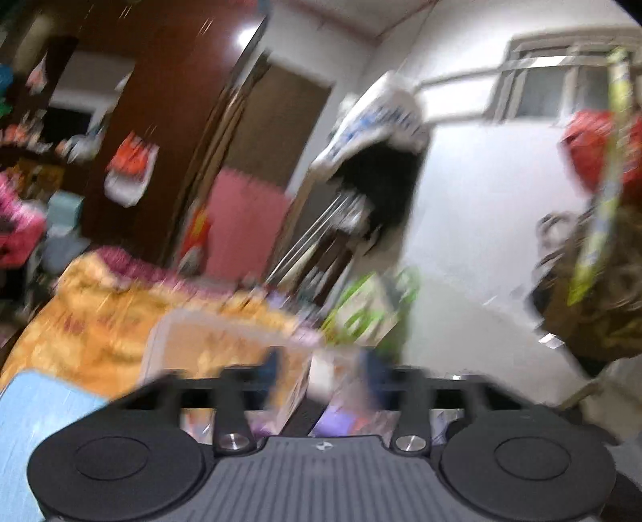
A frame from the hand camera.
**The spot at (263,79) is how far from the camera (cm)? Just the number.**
222.6

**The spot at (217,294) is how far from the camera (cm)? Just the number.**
119.9

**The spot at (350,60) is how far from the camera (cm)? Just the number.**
233.5

